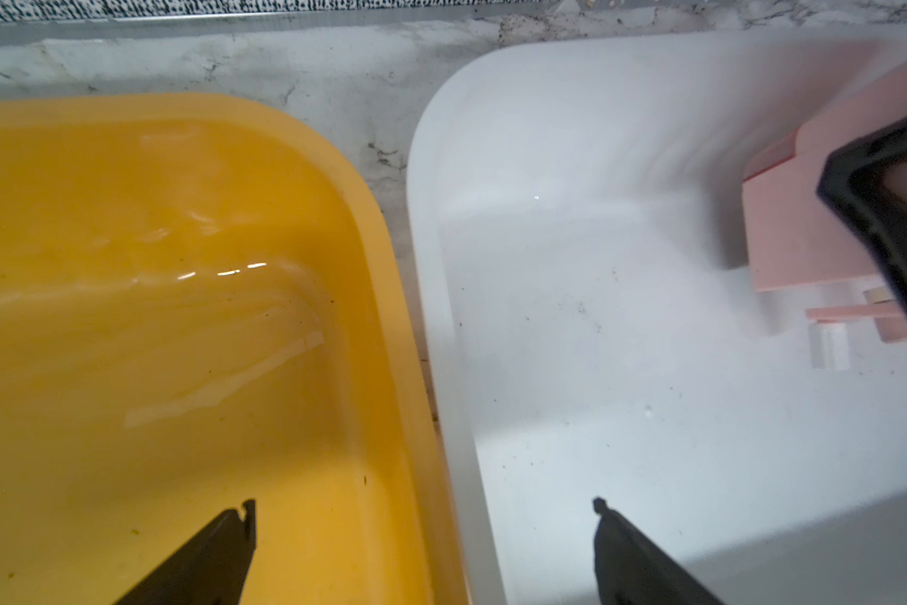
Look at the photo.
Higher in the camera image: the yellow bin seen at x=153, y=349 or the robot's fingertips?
The yellow bin seen at x=153, y=349.

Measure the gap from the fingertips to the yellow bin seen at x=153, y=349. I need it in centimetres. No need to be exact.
12 centimetres.

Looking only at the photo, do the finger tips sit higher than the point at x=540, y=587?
Yes.

